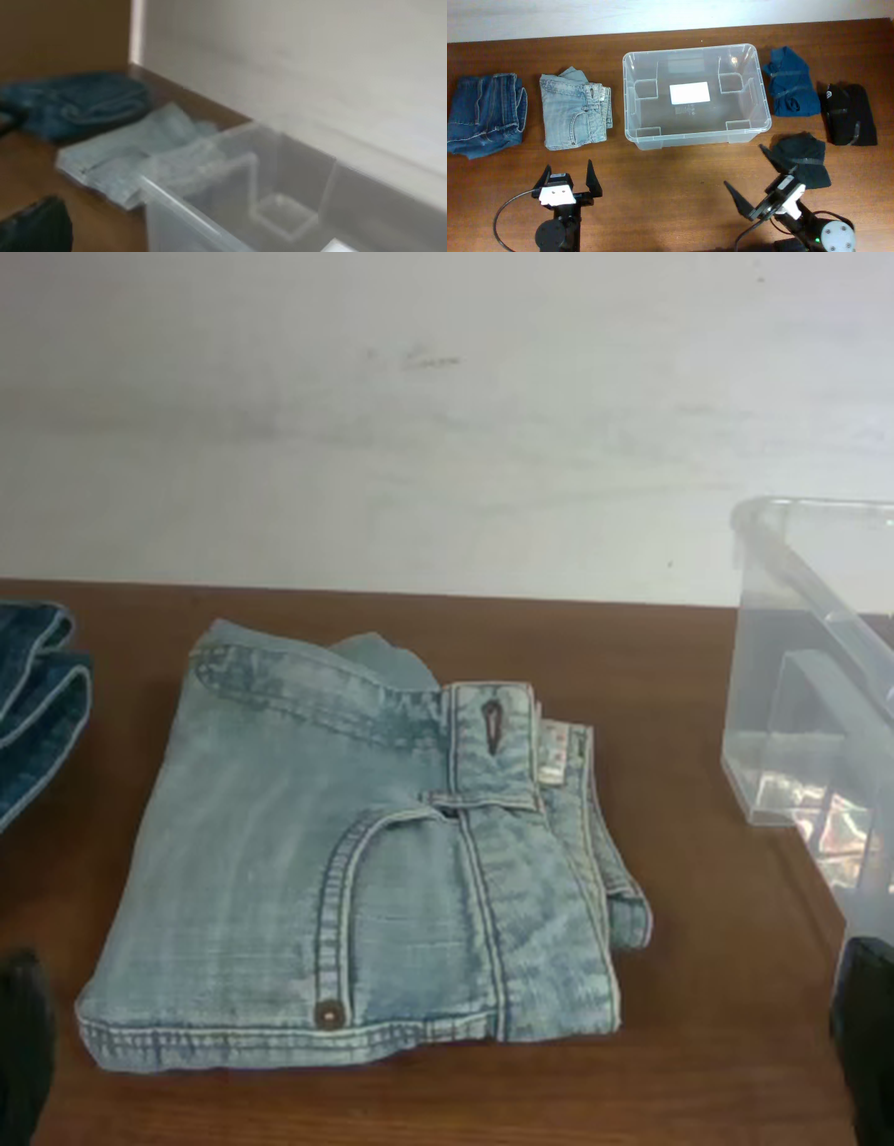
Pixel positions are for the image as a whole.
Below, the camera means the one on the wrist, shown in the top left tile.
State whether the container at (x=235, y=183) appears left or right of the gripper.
left
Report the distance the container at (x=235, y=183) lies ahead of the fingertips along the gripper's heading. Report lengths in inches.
12.6 inches
